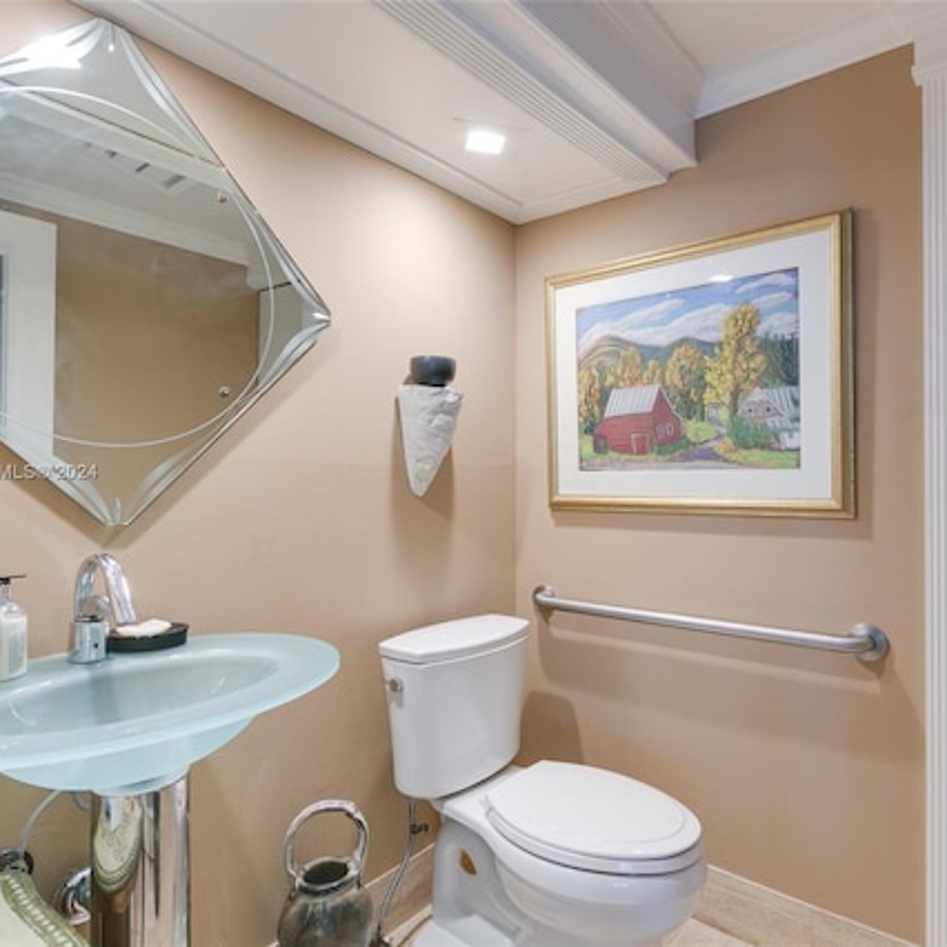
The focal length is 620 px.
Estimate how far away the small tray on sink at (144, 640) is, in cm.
107.8
